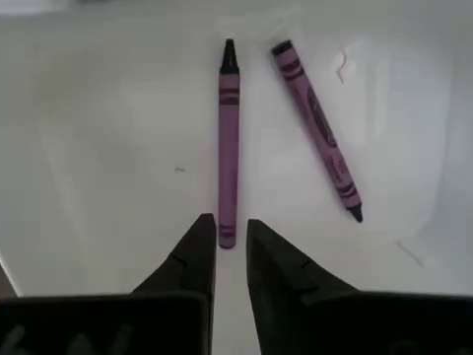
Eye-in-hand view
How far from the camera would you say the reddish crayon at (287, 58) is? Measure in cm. 11.7 centimetres from the camera.
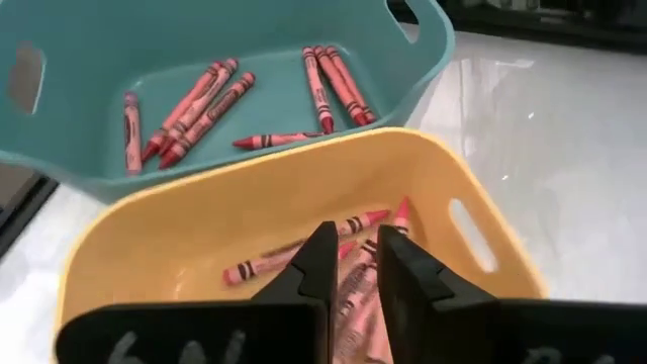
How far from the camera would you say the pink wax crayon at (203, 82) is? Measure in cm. 22.4 centimetres from the camera.
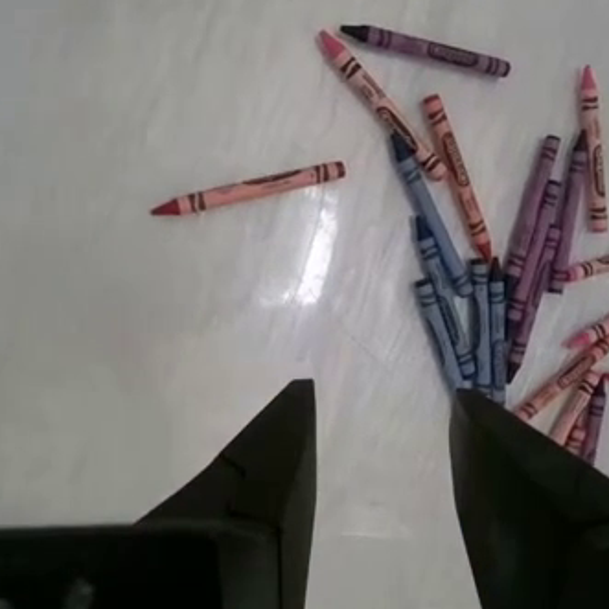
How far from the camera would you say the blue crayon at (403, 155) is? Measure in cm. 29.8 centimetres from the camera.
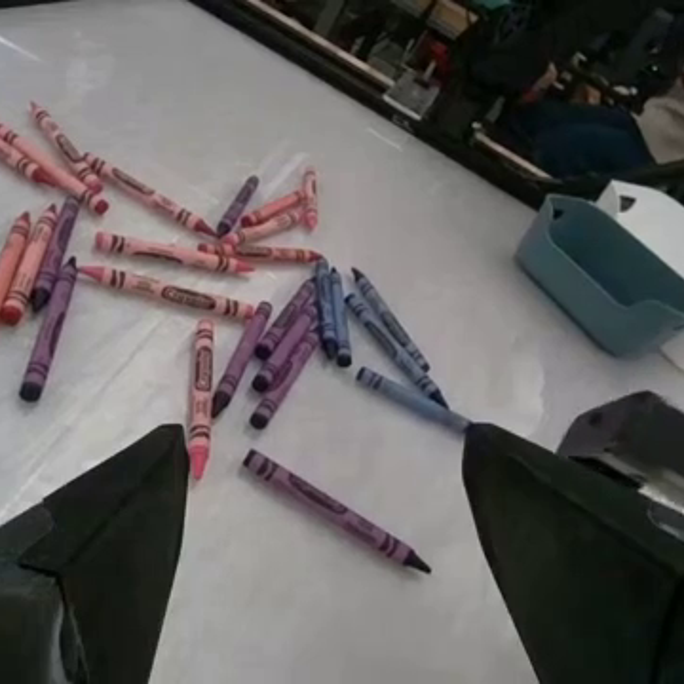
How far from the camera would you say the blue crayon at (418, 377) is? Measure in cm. 33.2 centimetres from the camera.
